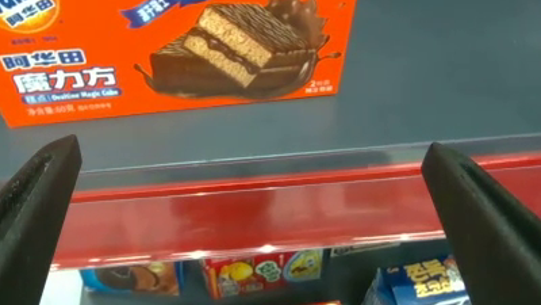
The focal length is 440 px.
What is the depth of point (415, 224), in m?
0.208
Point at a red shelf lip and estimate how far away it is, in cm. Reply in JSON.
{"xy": [528, 160], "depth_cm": 19.8}
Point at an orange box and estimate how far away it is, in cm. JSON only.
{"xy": [115, 23], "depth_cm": 18.4}
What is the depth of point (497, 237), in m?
0.092
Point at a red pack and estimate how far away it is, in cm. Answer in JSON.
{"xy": [238, 275], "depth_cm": 53.9}
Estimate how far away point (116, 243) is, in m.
0.209
